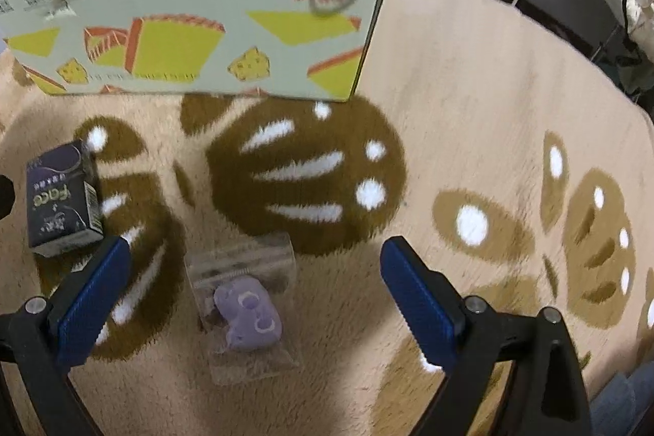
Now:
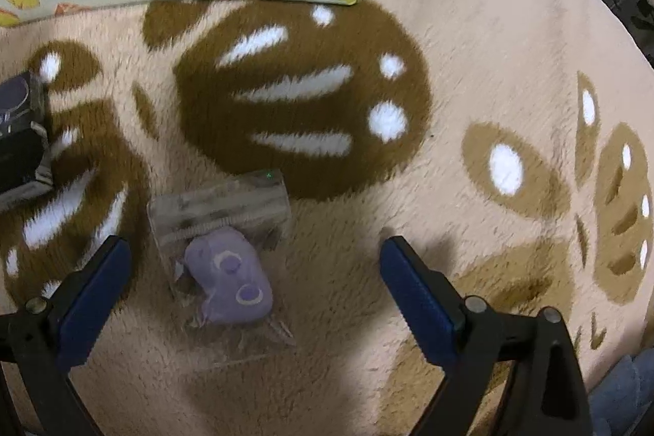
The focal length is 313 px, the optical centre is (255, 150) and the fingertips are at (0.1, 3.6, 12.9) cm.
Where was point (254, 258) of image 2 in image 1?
[268, 298]
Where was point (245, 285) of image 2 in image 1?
[261, 317]
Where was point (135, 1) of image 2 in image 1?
[171, 92]
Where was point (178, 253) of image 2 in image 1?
[208, 294]
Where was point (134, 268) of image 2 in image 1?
[169, 306]
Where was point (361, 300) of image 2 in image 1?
[351, 328]
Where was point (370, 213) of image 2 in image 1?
[356, 263]
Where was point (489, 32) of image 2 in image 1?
[461, 111]
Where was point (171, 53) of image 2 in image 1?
[203, 139]
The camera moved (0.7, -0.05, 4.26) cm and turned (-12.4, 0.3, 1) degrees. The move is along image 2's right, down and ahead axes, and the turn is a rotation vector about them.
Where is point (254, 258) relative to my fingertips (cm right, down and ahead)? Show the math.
Same point in image 1: (268, 298)
Lens distortion: too large to triangulate
Estimated depth ~ 11.8 cm
Right of the camera = (x - centre x) * depth / focal length = (254 - 255) * 11.8 / 313 = 0.0 cm
Down from the camera = (y - centre y) * depth / focal length = (258 - 150) * 11.8 / 313 = 4.1 cm
From the fingertips = (right, down, depth) - fingertips = (0.0, 4.1, 11.8) - (0.1, 3.6, 12.9) = (-0.1, 0.5, -1.1) cm
Between the fingers? yes
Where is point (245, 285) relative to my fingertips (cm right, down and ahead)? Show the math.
Same point in image 1: (261, 317)
Lens distortion: too large to triangulate
Estimated depth ~ 11.1 cm
Right of the camera ~ -0.4 cm
Down from the camera ~ 5.1 cm
From the fingertips = (right, down, depth) - fingertips = (-0.4, 5.1, 11.1) - (0.1, 3.6, 12.9) = (-0.5, 1.5, -1.8) cm
Between the fingers? yes
